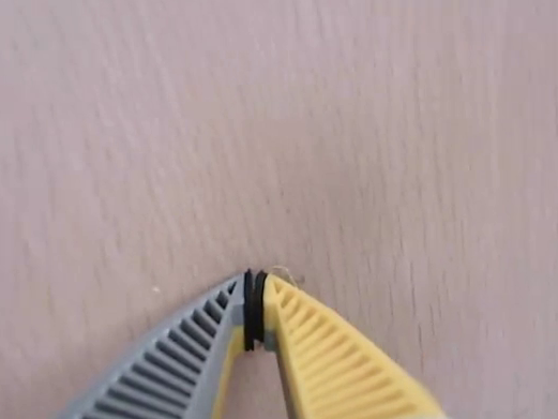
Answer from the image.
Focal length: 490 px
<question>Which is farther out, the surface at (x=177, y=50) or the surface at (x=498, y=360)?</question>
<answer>the surface at (x=498, y=360)</answer>
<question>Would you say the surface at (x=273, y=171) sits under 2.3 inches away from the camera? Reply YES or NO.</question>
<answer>NO</answer>
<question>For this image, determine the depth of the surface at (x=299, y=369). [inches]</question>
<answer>3.7 inches</answer>
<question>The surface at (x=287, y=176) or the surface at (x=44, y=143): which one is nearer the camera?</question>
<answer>the surface at (x=44, y=143)</answer>
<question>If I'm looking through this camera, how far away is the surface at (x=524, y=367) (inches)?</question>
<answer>7.0 inches</answer>
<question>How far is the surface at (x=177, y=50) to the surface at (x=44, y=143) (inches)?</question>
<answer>1.4 inches</answer>
